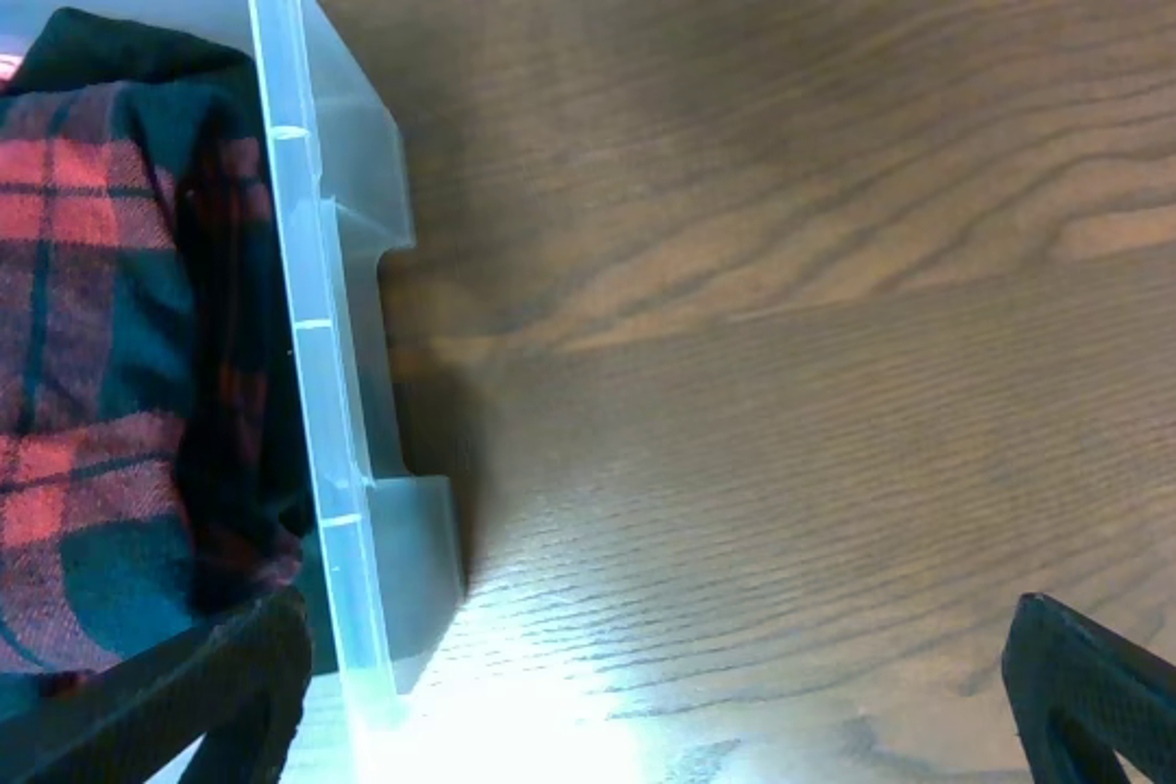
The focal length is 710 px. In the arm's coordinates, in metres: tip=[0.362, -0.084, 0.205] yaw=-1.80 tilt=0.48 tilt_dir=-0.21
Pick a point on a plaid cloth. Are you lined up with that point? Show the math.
Plaid cloth: pixel (123, 443)
Spot straight below the gripper: (661, 495)
Error right in the picture ~ -0.119 m
Error up in the picture ~ 0.025 m
Picture right, in the arm's axes = (cos(yaw), sin(yaw)) = (cos(-1.80), sin(-1.80)) = (-0.227, -0.974)
Picture up, in the arm's axes = (-sin(yaw), cos(yaw)) = (0.974, -0.227)
Move = error right * picture right + error up * picture up = -0.119 * (-0.227, -0.974) + 0.025 * (0.974, -0.227) = (0.051, 0.110) m
Target = tip + move = (0.362, -0.084) + (0.051, 0.110) = (0.413, 0.026) m
Length of the move = sqrt(0.051**2 + 0.110**2) = 0.121 m
Lined up (within 0.02 m)? 0.121 >= 0.02, so no
